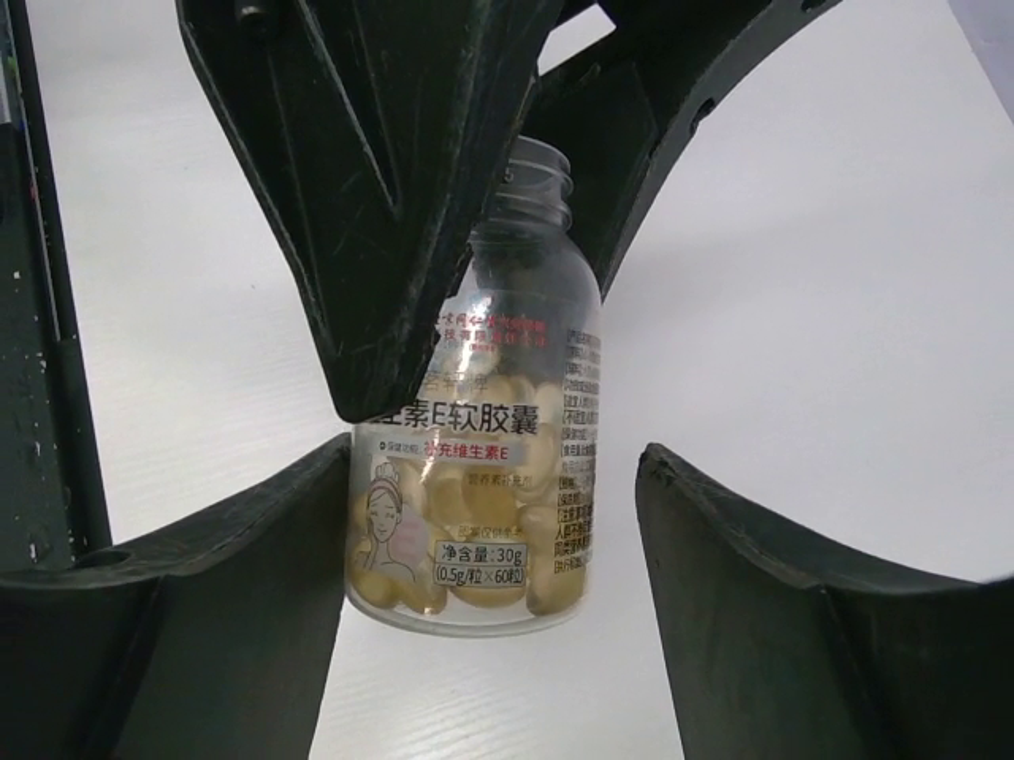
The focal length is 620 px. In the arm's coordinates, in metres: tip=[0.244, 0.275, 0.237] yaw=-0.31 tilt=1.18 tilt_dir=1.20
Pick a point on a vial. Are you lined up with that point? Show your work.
Vial: pixel (472, 482)
Spot straight below the gripper: (497, 454)
Gap right in the picture: about -0.010 m
Gap up in the picture: about -0.013 m
Picture right, in the arm's axes = (cos(yaw), sin(yaw)) = (cos(-0.31), sin(-0.31)) = (0.952, -0.305)
Picture up, in the arm's axes = (-sin(yaw), cos(yaw)) = (0.305, 0.952)
Move = gap right * picture right + gap up * picture up = -0.010 * (0.952, -0.305) + (-0.013) * (0.305, 0.952) = (-0.013, -0.009) m
New position = tip + move = (0.244, 0.275) + (-0.013, -0.009) = (0.231, 0.266) m
Length of the move = sqrt((-0.013)^2 + (-0.009)^2) = 0.016 m
Lined up (within 0.02 m)? 0.016 < 0.02, so yes
